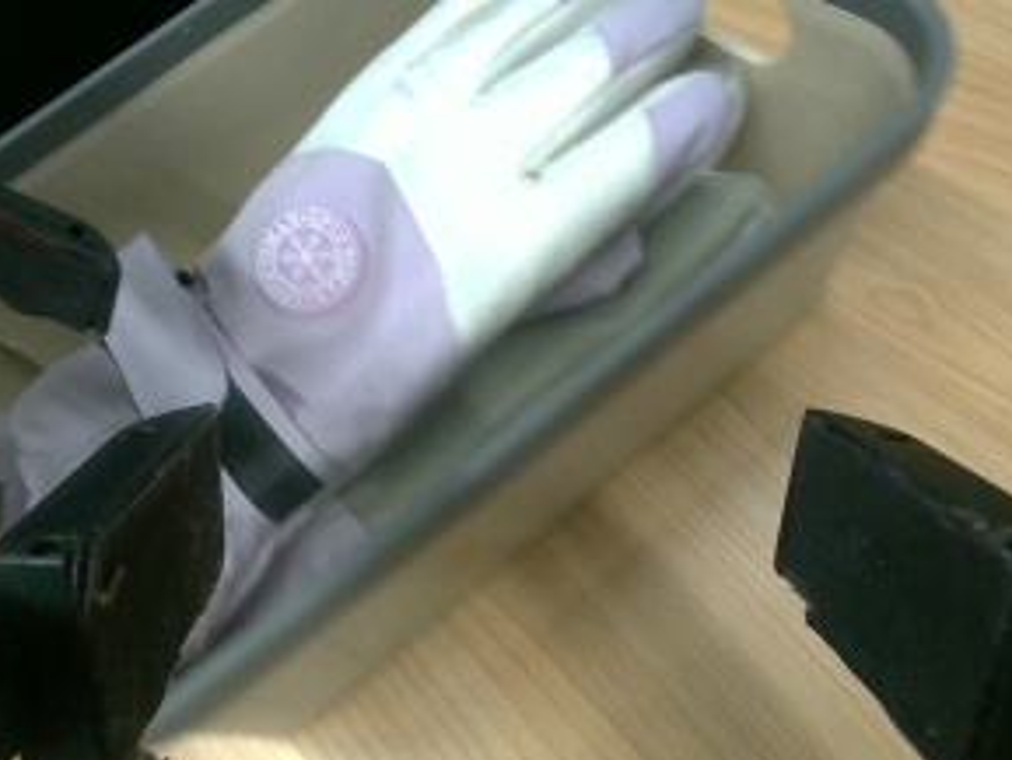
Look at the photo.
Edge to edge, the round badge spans 3 centimeters.
